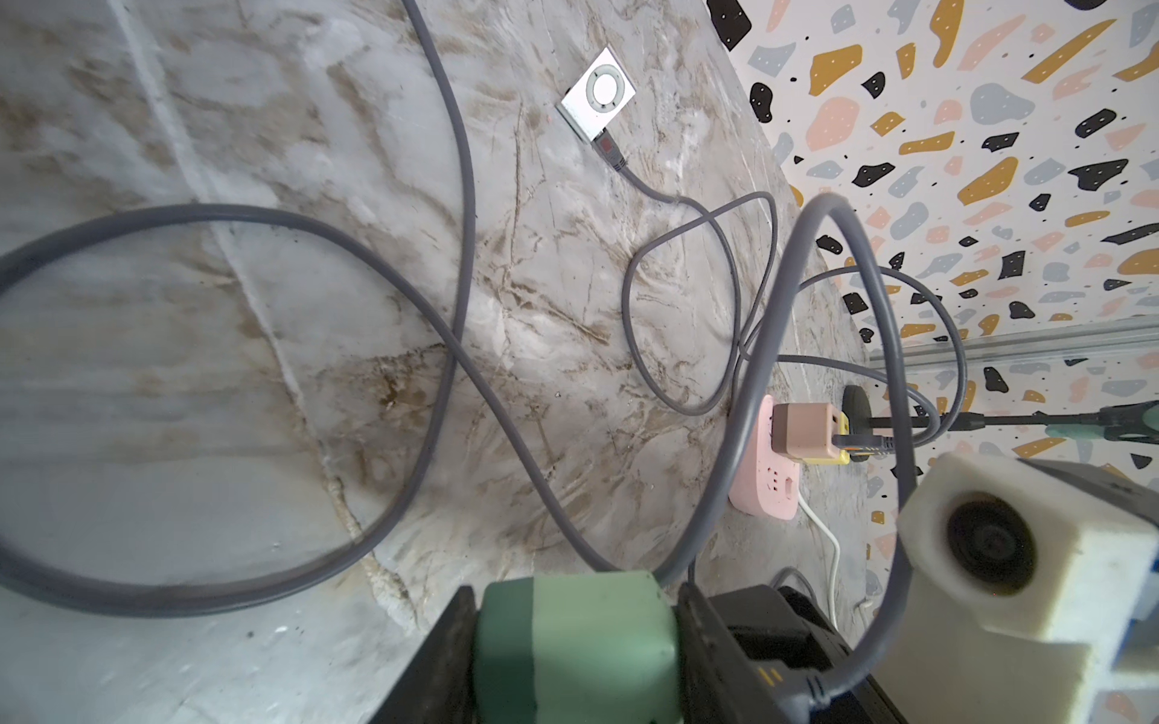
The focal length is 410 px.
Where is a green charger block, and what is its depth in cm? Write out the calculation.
Location: (577, 639)
Endpoints: (475, 647), (678, 647)
Apparent size = 678 - 475 = 203 px
Physical size ≈ 3.5 cm
Distance from the camera = focal length * physical size / apparent size = 410 * 3.5 / 203 = 7.1 cm
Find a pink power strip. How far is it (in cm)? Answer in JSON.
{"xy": [766, 484], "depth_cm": 33.8}
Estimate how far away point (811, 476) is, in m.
0.505
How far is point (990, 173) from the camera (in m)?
0.491
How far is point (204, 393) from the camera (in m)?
0.126
